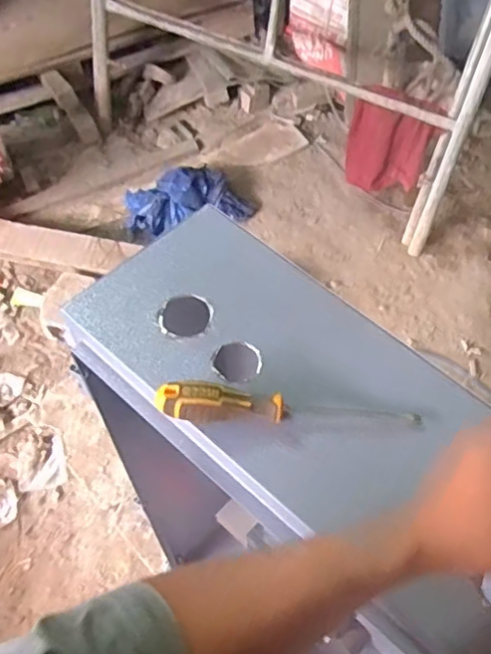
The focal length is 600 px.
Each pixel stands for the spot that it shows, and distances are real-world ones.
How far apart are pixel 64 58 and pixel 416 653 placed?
2.453 metres

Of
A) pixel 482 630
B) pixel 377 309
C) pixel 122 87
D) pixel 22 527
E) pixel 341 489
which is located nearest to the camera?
pixel 482 630

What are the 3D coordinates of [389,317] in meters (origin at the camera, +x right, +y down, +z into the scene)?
(0.454, -0.021, 1.875)

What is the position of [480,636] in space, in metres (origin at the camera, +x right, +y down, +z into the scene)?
(0.181, 0.239, 0.425)

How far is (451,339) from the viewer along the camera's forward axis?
179.1 cm

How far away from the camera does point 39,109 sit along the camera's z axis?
8.149 feet

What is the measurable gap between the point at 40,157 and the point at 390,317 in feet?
4.831

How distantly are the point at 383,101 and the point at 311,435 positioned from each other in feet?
5.272

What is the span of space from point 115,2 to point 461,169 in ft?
4.412

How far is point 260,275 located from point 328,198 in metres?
1.613

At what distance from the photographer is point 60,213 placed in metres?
2.180

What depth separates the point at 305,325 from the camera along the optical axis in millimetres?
591

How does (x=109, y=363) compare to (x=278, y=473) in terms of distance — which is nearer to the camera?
(x=278, y=473)

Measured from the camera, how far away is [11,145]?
2421 mm

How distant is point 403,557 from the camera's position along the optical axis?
346mm

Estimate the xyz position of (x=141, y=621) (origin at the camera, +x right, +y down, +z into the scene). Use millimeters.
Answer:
(-57, 164, 319)

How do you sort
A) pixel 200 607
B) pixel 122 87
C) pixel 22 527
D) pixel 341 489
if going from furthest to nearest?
pixel 122 87
pixel 22 527
pixel 341 489
pixel 200 607

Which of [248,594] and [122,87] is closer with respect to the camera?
[248,594]

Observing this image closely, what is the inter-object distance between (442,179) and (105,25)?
129.4 centimetres

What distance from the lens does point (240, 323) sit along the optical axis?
59.2 centimetres

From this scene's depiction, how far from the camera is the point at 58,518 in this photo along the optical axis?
5.090 feet

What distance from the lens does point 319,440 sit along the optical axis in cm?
52.0

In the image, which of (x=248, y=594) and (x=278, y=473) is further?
(x=278, y=473)
